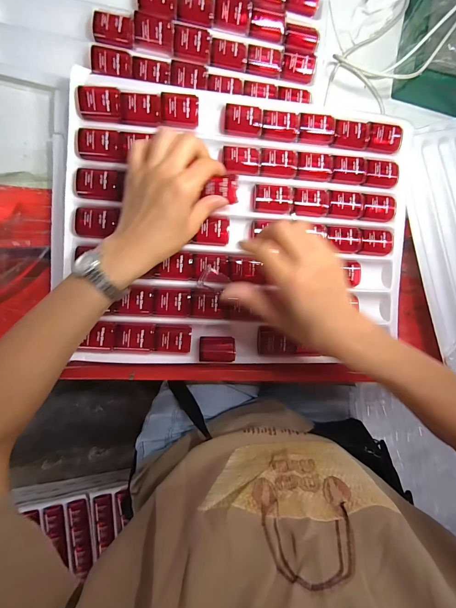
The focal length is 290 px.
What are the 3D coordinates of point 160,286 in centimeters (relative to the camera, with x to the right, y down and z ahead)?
(-7.3, -2.0, 32.3)

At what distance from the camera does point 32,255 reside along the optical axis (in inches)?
13.84

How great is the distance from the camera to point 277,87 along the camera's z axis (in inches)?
13.45

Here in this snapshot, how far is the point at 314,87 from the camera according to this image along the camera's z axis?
1.175ft

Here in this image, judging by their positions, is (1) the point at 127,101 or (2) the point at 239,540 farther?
(1) the point at 127,101

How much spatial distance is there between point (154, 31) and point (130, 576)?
0.503 m

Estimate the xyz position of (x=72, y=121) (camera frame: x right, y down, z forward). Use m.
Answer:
(-0.164, -0.194, 0.307)

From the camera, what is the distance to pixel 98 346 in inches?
12.43

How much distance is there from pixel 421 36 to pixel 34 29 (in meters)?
0.459

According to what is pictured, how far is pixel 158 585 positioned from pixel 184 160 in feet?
1.022

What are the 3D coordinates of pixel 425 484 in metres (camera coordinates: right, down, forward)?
(0.437, 0.397, 0.648)

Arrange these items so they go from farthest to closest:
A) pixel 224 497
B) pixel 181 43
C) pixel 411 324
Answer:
pixel 411 324, pixel 181 43, pixel 224 497

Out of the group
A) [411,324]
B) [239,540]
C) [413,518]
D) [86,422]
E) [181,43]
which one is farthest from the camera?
[86,422]

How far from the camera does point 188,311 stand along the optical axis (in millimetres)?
329

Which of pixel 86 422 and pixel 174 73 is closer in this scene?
pixel 174 73

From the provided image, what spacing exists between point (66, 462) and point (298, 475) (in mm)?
641

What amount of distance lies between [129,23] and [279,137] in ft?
0.682

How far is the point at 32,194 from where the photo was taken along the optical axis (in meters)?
0.344

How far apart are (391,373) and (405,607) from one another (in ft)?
0.485

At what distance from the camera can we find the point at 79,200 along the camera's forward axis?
30.9 cm

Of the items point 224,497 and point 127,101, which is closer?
point 224,497

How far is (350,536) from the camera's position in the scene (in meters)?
0.225

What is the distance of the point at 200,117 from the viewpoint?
1.075 ft
